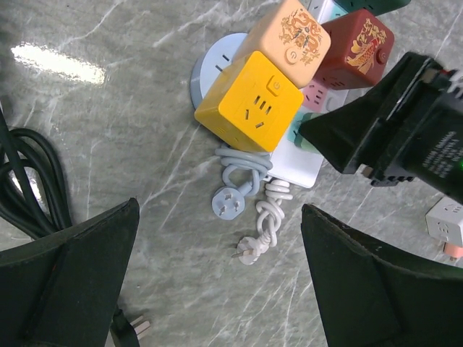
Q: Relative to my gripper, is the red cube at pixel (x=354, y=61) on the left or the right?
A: right
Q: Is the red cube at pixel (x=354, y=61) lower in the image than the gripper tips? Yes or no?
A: no
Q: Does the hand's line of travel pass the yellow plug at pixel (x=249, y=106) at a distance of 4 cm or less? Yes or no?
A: yes
